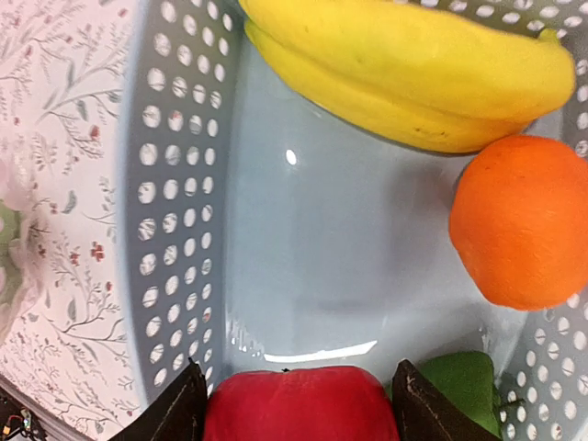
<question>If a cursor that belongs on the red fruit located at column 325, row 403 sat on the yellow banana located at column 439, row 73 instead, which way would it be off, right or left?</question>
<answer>right</answer>
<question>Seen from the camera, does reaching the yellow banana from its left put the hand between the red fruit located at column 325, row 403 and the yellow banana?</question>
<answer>yes</answer>
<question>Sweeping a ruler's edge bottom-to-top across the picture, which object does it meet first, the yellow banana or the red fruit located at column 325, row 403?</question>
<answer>the red fruit</answer>
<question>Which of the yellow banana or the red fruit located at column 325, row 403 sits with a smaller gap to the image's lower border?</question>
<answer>the red fruit</answer>
